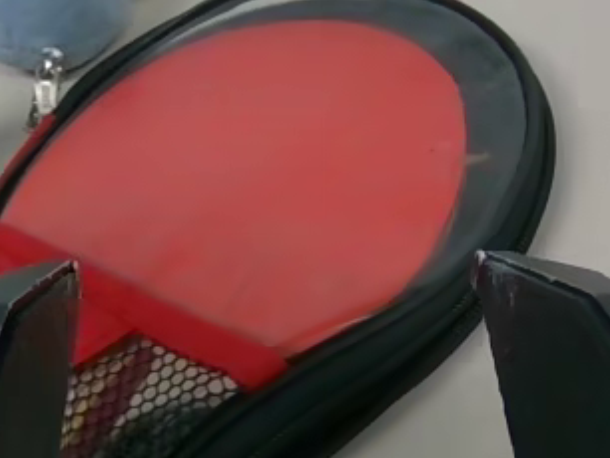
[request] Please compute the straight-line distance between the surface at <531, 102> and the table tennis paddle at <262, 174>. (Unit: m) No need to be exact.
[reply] About 0.07 meters
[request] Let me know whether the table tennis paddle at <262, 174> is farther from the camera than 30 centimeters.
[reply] No
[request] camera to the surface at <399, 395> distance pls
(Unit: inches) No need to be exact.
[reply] About 7 inches
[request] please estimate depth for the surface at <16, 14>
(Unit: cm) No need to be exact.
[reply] About 28 centimeters
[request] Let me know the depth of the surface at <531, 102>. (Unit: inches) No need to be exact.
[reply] About 9 inches
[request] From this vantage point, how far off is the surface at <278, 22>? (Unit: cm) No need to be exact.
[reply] About 28 centimeters
